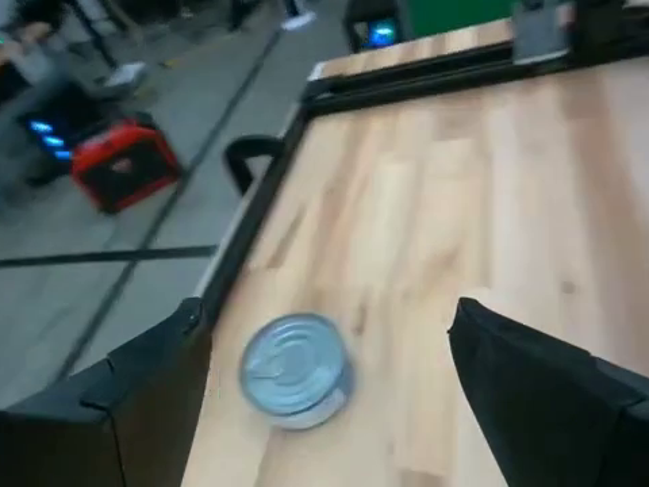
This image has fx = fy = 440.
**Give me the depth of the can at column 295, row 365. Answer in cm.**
Approx. 34 centimetres.

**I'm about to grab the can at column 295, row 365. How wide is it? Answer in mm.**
Approx. 85 millimetres.

